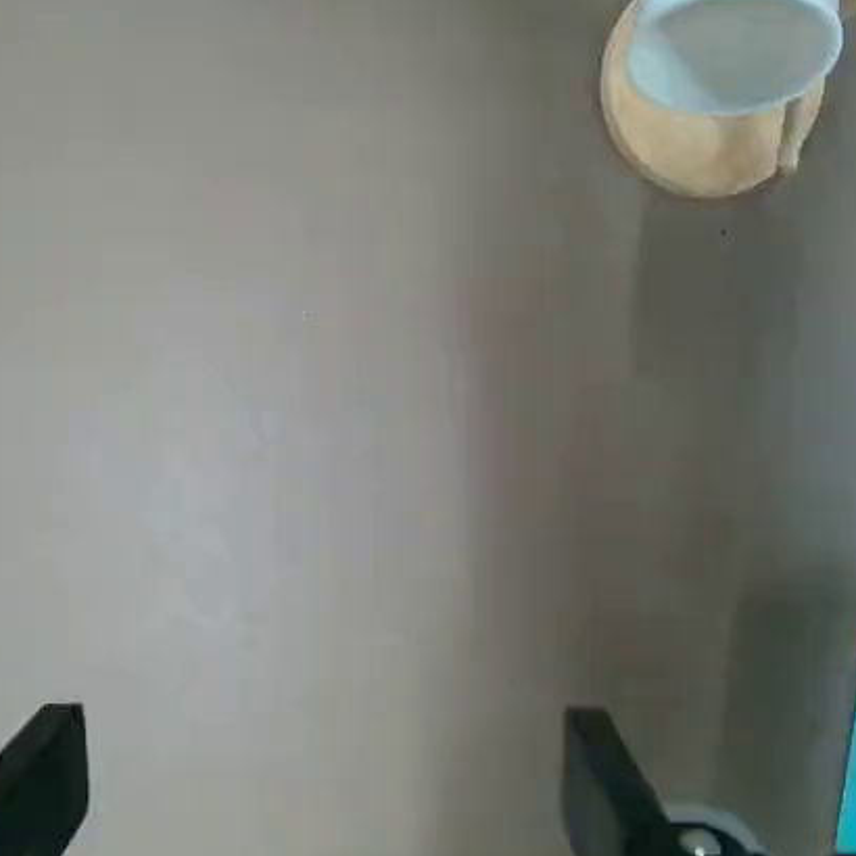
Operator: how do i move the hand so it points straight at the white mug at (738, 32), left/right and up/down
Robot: Shift it 0.170 m right and 0.215 m up.
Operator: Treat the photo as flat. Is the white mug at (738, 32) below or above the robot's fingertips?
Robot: In the photo, the white mug at (738, 32) is above the robot's fingertips.
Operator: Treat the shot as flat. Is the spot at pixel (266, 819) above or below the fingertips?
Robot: The spot at pixel (266, 819) appears below the fingertips in the shot.
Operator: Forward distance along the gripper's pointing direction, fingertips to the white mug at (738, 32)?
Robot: I'd say 0.242 m.
